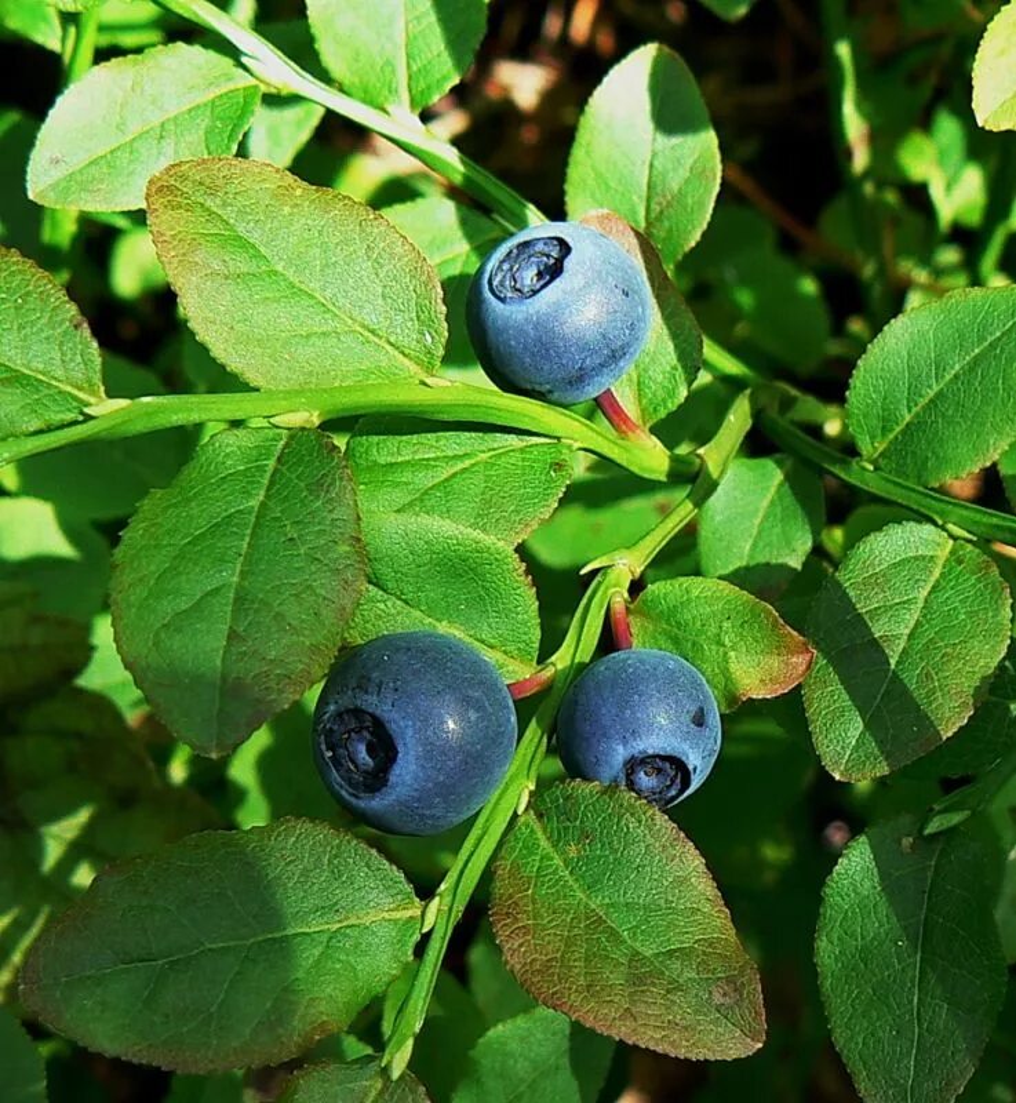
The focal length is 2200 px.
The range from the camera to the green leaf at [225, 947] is 10.0 cm.
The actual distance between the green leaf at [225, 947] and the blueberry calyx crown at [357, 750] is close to 1.1 cm.
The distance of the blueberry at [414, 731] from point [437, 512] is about 1.8 cm.
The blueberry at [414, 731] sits 9.6 cm from the camera.
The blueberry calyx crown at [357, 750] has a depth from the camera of 9.8 cm.
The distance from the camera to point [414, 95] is 12.7 cm.
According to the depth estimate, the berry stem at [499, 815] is 10.5 cm from the camera.
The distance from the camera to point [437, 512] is 11.1 cm.
